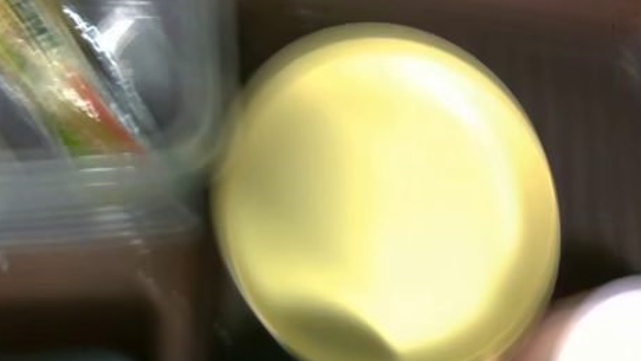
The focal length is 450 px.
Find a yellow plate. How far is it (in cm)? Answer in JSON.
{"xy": [387, 213], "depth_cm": 25.1}
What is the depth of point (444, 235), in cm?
25.4
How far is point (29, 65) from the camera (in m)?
0.22
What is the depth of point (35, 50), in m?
0.22
